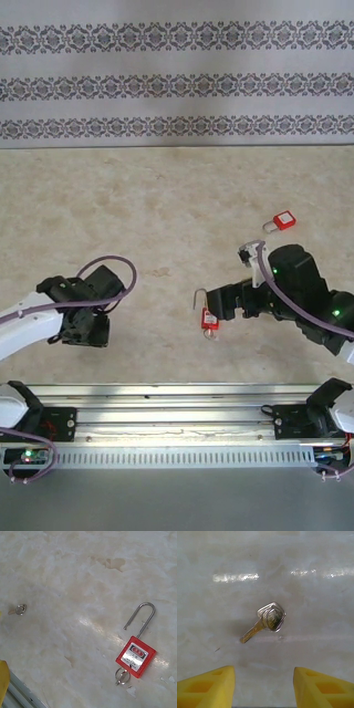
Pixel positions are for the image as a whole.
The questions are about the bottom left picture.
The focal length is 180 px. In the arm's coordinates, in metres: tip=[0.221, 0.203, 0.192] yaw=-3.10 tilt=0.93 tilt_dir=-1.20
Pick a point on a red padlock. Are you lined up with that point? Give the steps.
Red padlock: pixel (136, 656)
Where the gripper would land if lowered vertically: (144, 674)
Error right in the image ≈ -0.008 m
Error up in the image ≈ 0.022 m
Image right, in the arm's axes = (cos(yaw), sin(yaw)) = (cos(-3.10), sin(-3.10)) = (-0.999, -0.042)
Image up, in the arm's axes = (-sin(yaw), cos(yaw)) = (0.042, -0.999)
Move = error right × image right + error up × image up = -0.008 × (-0.999, -0.042) + 0.022 × (0.042, -0.999) = (0.009, -0.022) m
Goal = tip + move = (0.221, 0.203) + (0.009, -0.022) = (0.230, 0.181) m
Length of the move = √(0.009² + (-0.022)²) = 0.024 m
Lined up (within 0.02 m)? 0.024 ≥ 0.02, so no
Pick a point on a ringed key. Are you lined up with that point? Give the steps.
Ringed key: pixel (122, 677)
Where the gripper would land if lowered vertically: (144, 674)
Error right in the image ≈ -0.035 m
Error up in the image ≈ -0.004 m
Image right, in the arm's axes = (cos(yaw), sin(yaw)) = (cos(-3.10), sin(-3.10)) = (-0.999, -0.042)
Image up, in the arm's axes = (-sin(yaw), cos(yaw)) = (0.042, -0.999)
Move = error right × image right + error up × image up = -0.035 × (-0.999, -0.042) + (-0.004) × (0.042, -0.999) = (0.035, 0.005) m
Goal = tip + move = (0.221, 0.203) + (0.035, 0.005) = (0.256, 0.208) m
Length of the move = √(0.035² + 0.005²) = 0.035 m
Lined up (within 0.02 m)? 0.035 ≥ 0.02, so no
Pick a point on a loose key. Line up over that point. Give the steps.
Loose key: pixel (19, 609)
Where the gripper would land if lowered vertically: (144, 674)
Error right in the image ≈ -0.255 m
Error up in the image ≈ 0.136 m
Image right, in the arm's axes = (cos(yaw), sin(yaw)) = (cos(-3.10), sin(-3.10)) = (-0.999, -0.042)
Image up, in the arm's axes = (-sin(yaw), cos(yaw)) = (0.042, -0.999)
Move = error right × image right + error up × image up = -0.255 × (-0.999, -0.042) + 0.136 × (0.042, -0.999) = (0.260, -0.125) m
Goal = tip + move = (0.221, 0.203) + (0.260, -0.125) = (0.481, 0.078) m
Length of the move = √(0.260² + (-0.125)²) = 0.288 m
Lined up to begin with (within 0.02 m)? 0.288 ≥ 0.02, so no
